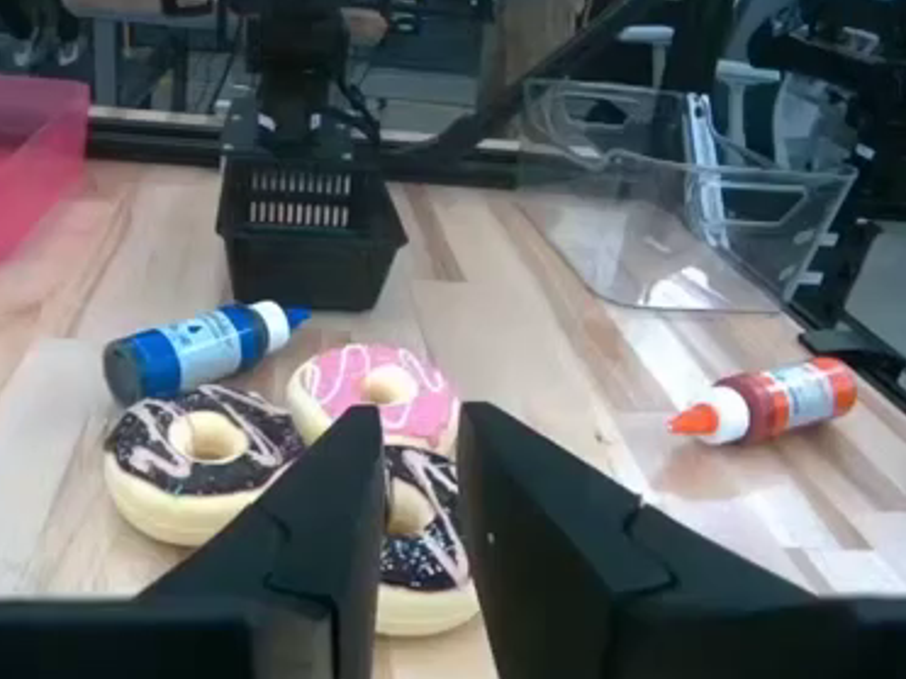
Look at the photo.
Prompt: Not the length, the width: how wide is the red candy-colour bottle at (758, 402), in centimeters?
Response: About 3.3 cm

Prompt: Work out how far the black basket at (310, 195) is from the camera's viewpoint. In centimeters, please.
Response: About 60.4 cm

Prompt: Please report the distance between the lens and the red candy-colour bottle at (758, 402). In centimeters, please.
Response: About 39.9 cm

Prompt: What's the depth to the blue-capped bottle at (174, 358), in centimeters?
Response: About 37.6 cm

